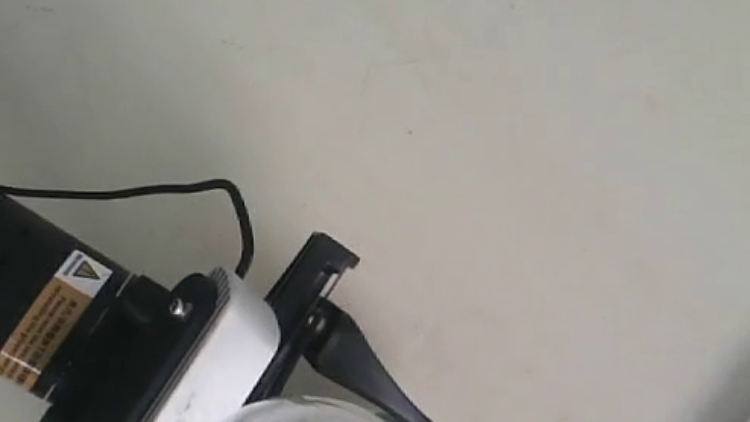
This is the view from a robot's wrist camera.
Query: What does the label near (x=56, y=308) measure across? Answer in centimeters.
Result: 1.6 centimeters
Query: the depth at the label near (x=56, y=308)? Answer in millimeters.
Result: 263 millimeters
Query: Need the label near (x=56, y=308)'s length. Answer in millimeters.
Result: 52 millimeters
